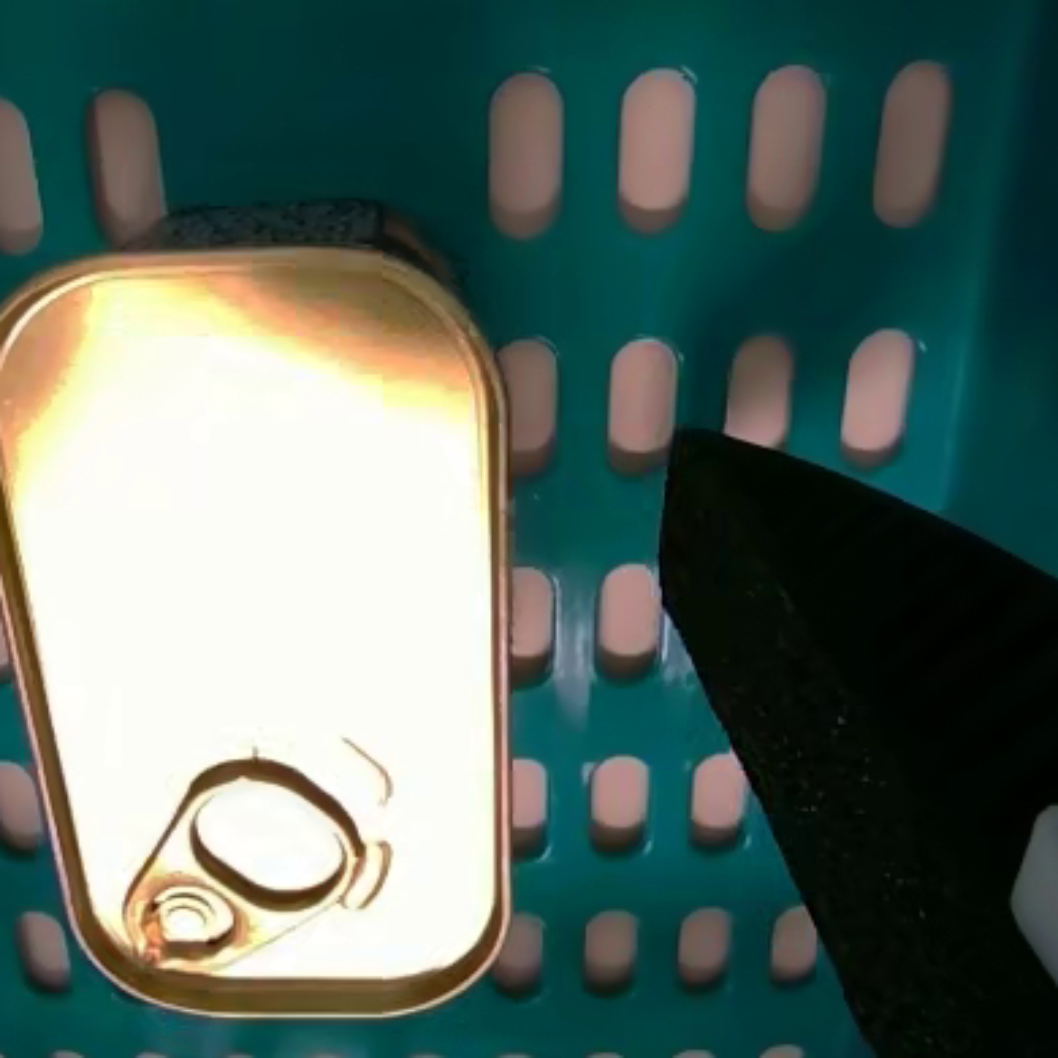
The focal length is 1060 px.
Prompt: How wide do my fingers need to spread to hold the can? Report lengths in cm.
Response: 5.6 centimetres or so.

